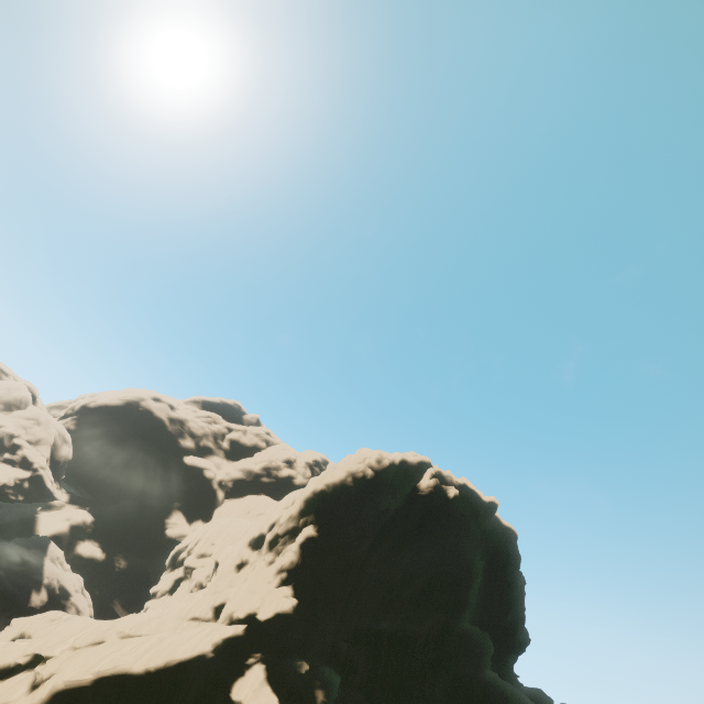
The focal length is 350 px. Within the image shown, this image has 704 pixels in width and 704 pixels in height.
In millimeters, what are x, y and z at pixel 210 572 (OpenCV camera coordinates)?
(-16125, 25160, 40156)

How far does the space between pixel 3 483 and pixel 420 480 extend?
65787mm

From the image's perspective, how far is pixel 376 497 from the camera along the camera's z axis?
122 ft

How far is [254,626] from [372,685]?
11748 mm

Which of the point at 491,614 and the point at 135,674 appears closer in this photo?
the point at 135,674

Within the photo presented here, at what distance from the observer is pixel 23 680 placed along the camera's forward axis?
23.8 metres

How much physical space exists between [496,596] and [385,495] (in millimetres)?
19997

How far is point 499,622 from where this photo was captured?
1629 inches

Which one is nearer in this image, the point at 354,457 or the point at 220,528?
the point at 354,457

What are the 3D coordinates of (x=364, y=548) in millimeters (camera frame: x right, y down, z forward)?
(1243, 19297, 34594)

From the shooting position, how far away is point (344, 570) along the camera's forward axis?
109 feet

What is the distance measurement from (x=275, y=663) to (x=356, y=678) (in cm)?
827

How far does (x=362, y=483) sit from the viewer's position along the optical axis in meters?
37.2

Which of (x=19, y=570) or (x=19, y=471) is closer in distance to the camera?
(x=19, y=570)

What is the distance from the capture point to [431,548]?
3491 centimetres

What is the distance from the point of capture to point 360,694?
1126 inches

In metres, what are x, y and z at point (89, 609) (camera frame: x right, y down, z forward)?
(-46.00, 45.23, 61.72)

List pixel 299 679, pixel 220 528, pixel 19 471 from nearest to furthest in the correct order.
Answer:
pixel 299 679 < pixel 220 528 < pixel 19 471

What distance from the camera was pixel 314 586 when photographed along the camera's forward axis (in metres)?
31.9

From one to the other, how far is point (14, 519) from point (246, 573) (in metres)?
78.7

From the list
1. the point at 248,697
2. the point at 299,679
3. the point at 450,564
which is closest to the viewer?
the point at 248,697

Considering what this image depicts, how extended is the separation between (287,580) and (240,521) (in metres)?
24.6

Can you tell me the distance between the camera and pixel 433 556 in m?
35.2
